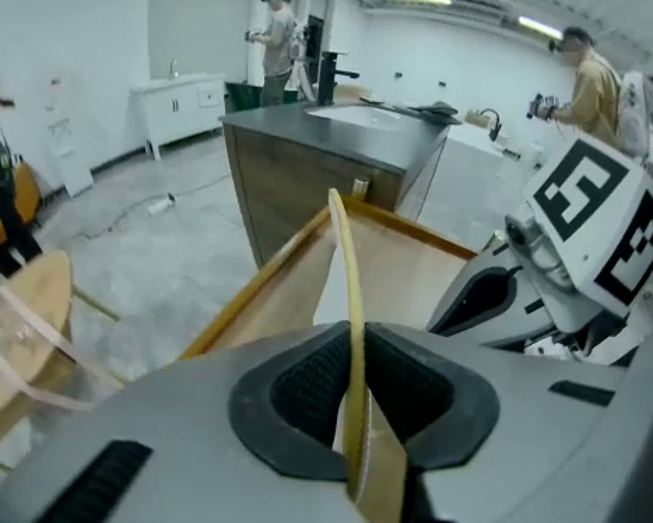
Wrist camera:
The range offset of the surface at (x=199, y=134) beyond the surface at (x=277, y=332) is 84 inches.
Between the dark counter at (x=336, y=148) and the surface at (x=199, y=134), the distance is 121 inches.
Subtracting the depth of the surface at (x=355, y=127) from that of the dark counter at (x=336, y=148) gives -3 inches.
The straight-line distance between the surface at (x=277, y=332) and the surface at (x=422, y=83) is 215 inches.
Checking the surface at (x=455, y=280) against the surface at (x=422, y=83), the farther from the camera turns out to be the surface at (x=422, y=83).
